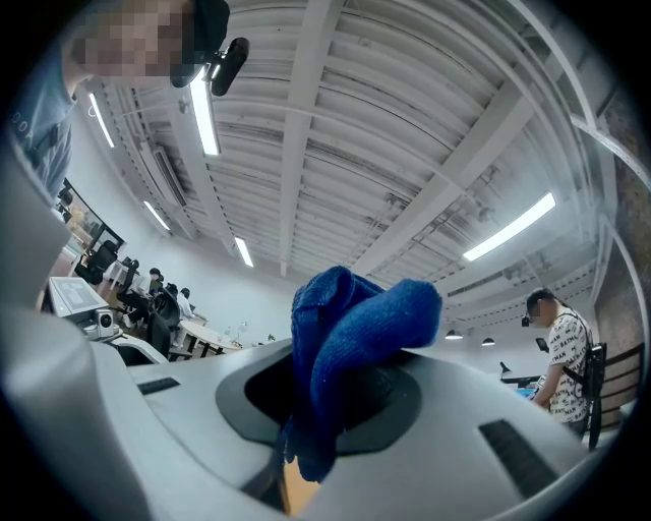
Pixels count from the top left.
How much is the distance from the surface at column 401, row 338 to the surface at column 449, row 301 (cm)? 431.5 cm.
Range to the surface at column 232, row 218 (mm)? 2979 mm.
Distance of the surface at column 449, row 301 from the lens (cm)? 303.9 cm.
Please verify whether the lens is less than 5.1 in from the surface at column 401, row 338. Yes.
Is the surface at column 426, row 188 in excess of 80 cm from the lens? Yes.
